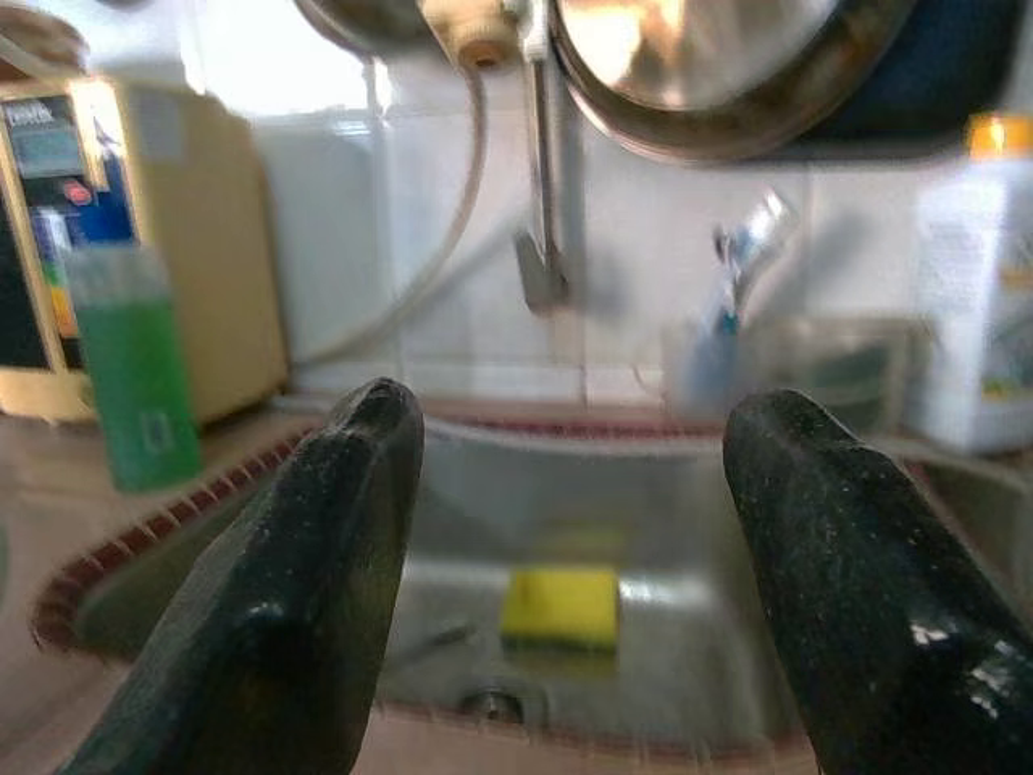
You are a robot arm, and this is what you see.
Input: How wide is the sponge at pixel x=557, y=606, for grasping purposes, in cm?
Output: 6.7 centimeters
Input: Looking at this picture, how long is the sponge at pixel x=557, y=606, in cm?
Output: 9.8 centimeters
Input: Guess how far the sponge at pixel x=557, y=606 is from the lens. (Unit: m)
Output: 0.540 meters
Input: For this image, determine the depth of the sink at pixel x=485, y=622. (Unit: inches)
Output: 22.1 inches
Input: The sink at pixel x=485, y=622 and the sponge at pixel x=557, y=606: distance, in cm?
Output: 6.8 centimeters
